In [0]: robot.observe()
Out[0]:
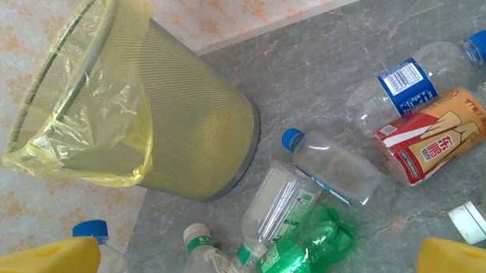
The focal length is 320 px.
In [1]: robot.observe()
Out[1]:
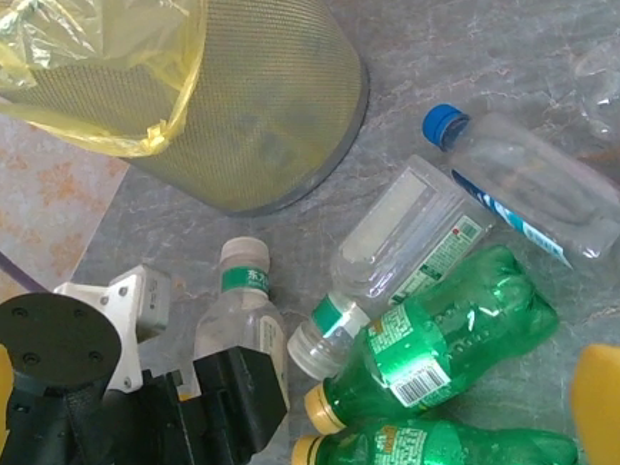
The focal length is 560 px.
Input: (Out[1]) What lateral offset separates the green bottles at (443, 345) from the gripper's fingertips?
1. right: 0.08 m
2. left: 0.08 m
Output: 1.
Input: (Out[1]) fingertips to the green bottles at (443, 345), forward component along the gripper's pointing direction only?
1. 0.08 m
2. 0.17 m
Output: 2.
